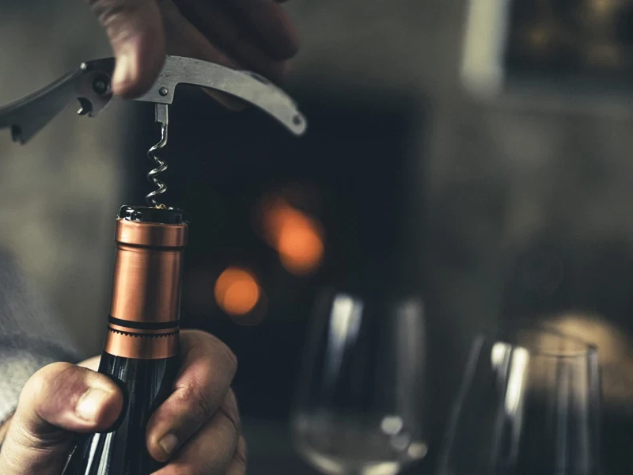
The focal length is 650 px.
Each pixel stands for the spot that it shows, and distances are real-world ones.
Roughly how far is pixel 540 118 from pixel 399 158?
40cm

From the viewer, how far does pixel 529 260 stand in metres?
1.85

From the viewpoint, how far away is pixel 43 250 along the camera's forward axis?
5.75 feet

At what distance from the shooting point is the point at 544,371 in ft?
1.29

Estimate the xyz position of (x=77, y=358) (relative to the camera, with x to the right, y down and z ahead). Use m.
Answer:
(-0.23, 0.12, 0.63)

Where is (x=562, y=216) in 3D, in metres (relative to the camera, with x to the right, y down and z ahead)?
(0.70, -0.06, 1.83)

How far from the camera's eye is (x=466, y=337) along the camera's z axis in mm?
1875

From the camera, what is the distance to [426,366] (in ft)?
2.20

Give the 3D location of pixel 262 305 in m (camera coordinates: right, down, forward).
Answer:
(-0.16, 0.20, 1.88)

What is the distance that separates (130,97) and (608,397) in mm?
1879

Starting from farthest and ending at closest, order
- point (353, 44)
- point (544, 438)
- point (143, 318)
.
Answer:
point (353, 44)
point (544, 438)
point (143, 318)

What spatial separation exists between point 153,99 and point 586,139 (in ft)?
5.66

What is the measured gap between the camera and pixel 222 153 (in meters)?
1.80

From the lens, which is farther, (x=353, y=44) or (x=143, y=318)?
(x=353, y=44)

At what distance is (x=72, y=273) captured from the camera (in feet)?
5.80

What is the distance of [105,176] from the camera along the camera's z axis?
1.73 meters

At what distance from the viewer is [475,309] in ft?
6.06

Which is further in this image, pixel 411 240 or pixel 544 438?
pixel 411 240

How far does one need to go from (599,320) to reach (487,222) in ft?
1.40

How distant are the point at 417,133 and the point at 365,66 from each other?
229 millimetres

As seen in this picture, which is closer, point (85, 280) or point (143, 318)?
point (143, 318)

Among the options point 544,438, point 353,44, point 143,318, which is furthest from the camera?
point 353,44

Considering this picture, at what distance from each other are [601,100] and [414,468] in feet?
4.29
